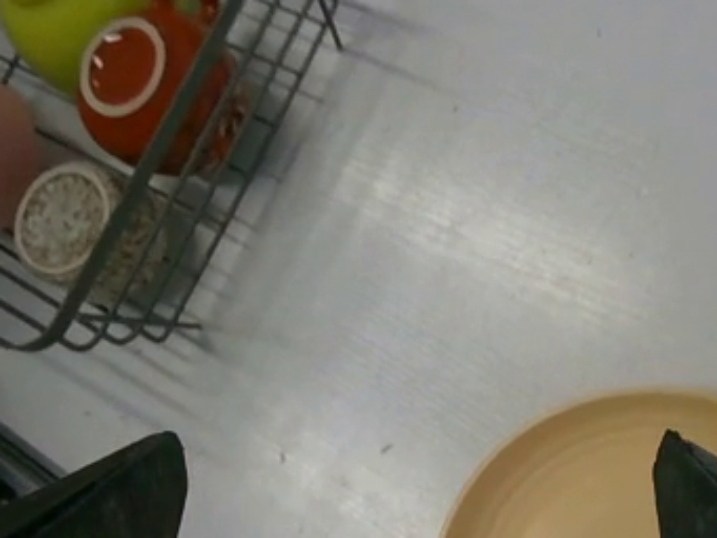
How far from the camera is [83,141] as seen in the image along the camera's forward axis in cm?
52.6

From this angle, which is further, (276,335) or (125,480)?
(276,335)

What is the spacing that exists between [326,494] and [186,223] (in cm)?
17.5

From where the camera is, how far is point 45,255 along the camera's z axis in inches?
17.38

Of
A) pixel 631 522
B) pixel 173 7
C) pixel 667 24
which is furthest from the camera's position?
pixel 173 7

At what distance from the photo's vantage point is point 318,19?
47.5cm

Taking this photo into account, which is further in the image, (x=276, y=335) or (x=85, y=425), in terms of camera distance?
(x=85, y=425)

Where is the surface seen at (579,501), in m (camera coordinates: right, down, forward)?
(0.102, 0.107, 0.367)

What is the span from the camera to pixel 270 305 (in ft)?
1.50

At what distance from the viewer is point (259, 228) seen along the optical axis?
472 mm

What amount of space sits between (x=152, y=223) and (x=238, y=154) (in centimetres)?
6.5

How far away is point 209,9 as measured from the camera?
1.493ft

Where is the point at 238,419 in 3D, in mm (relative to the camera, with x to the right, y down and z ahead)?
(-64, 81, 450)

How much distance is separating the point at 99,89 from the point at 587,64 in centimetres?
24.0

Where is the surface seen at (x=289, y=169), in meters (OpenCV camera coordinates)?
(-0.037, -0.054, 0.473)

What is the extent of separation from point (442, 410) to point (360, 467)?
5.2 centimetres

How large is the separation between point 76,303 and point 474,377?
185mm

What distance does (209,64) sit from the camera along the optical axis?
373 mm

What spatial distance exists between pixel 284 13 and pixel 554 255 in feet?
0.71

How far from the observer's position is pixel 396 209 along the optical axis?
0.44m

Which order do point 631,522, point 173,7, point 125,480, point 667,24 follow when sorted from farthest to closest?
point 173,7 > point 667,24 > point 631,522 > point 125,480

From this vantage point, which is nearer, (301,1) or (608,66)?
(608,66)

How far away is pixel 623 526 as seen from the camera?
0.36m
